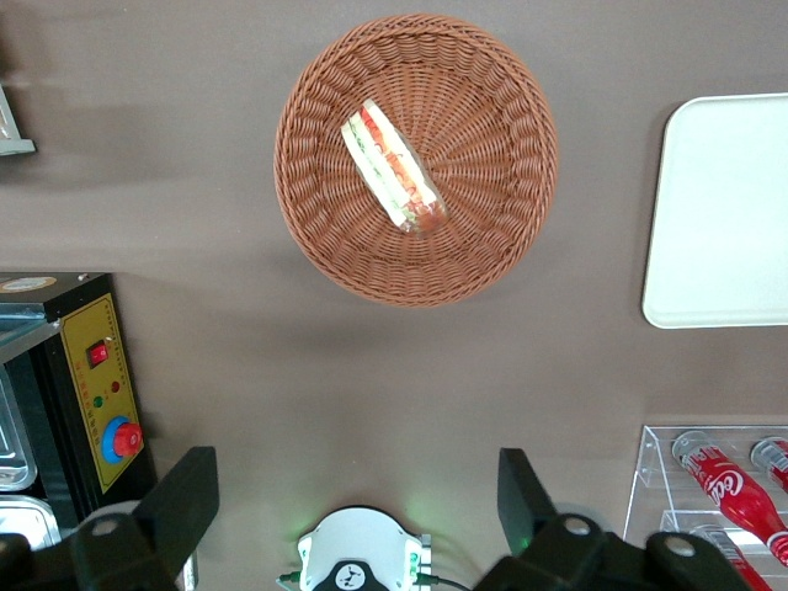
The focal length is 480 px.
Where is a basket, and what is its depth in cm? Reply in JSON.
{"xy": [488, 235], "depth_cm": 55.1}
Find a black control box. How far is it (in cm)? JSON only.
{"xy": [86, 394], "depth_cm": 55.6}
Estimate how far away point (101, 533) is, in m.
0.102
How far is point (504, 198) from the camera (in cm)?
54.0
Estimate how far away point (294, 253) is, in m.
0.586
